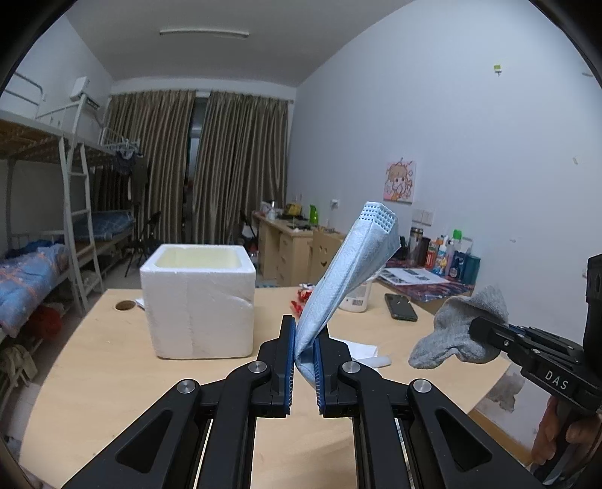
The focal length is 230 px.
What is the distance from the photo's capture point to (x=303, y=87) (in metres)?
2.834

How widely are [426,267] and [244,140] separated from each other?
3086 millimetres

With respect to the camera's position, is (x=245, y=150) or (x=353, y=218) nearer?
(x=353, y=218)

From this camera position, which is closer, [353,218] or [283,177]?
[353,218]

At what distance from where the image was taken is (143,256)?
2.582m

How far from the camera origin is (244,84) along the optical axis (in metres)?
2.794

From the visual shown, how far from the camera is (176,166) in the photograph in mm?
2812

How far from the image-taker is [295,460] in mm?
179

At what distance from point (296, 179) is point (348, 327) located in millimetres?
2910

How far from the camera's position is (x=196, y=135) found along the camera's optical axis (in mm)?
2900

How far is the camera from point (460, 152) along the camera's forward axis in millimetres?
924

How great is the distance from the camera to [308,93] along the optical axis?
2.706 m

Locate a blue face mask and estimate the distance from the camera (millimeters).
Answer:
(350,271), 103 millimeters

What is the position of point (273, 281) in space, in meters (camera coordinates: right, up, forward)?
(-0.329, -0.230, 2.612)

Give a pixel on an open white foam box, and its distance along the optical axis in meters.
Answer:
[199, 301], 0.292 meters

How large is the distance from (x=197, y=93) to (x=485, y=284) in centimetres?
403.9

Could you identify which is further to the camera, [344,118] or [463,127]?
[344,118]

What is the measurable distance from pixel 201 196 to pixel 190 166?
569 millimetres

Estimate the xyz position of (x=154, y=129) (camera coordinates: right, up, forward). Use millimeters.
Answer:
(-2170, 1933, 2477)

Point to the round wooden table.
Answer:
(113, 376)
